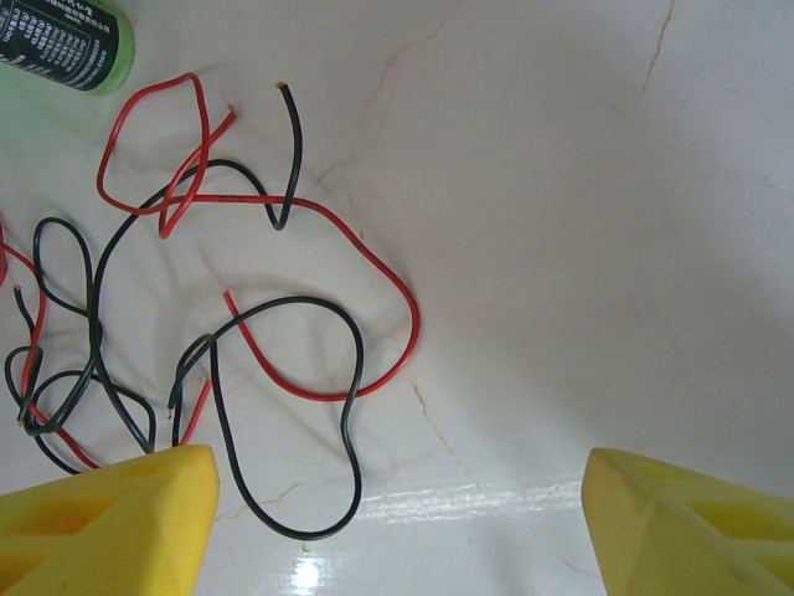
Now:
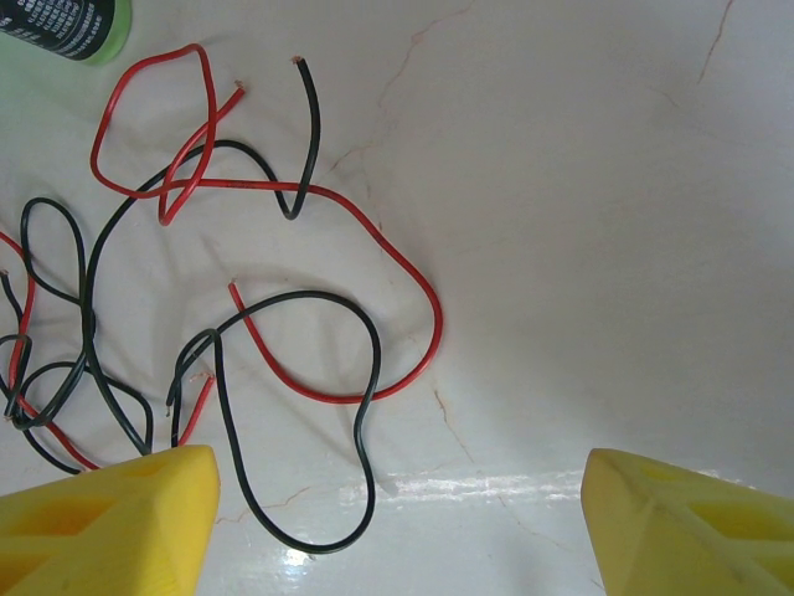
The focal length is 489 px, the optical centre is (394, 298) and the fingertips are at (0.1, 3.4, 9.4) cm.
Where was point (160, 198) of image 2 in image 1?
[160, 213]
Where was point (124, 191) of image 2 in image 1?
[127, 209]
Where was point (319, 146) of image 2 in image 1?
[301, 163]
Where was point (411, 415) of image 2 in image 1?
[393, 410]
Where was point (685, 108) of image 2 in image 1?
[631, 119]
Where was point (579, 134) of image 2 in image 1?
[539, 145]
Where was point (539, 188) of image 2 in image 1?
[503, 195]
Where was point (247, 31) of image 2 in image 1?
[237, 60]
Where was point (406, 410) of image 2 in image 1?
[388, 405]
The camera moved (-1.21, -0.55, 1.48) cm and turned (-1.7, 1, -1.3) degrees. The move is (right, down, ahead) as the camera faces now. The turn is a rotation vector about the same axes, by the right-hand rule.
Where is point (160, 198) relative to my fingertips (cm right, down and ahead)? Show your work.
Match in image 1: (160, 213)
Lens distortion: small
Corrected for the turn = (160, 213) rotated by (1.7, -1, 1.3) degrees = (150, 192)
Disparity in x = 150 - 160 = -10 px
Pixels from centre = 150 - 394 = -244 px
Depth = (focal length * move right - pixels from centre * move ahead) / disparity = (489 * (-1.21) - (-244) * 1.48) / (-10) = (-591.69 - (-361.12)) / (-10) = -230.57 / (-10) = 23.1 cm
Right of the camera = (x - centre x) * depth / focal length = (160 - 394) * 23.1 / 489 = -11.1 cm
Down from the camera = (y - centre y) * depth / focal length = (198 - 298) * 23.1 / 489 = -4.7 cm
Offset = (right, down, depth) - fingertips = (-11.1, -4.7, 23.1) - (0.1, 3.4, 9.4) = (-11.2, -8.1, 13.7) cm
Between the fingers? no
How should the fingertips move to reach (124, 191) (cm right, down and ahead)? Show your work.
Match in image 1: (127, 209)
Lens distortion: small
Corrected for the turn = (127, 209) rotated by (1.7, -1, 1.3) degrees = (116, 187)
Disparity in x = 116 - 124 = -8 px, too small to triangulate
Depth ≈ 22.9 cm
Right of the camera ≈ -12.8 cm
Down from the camera ≈ -5.0 cm
Offset = (right, down, depth) - fingertips = (-12.8, -5.0, 22.9) - (0.1, 3.4, 9.4) = (-12.9, -8.4, 13.5) cm
Between the fingers? no
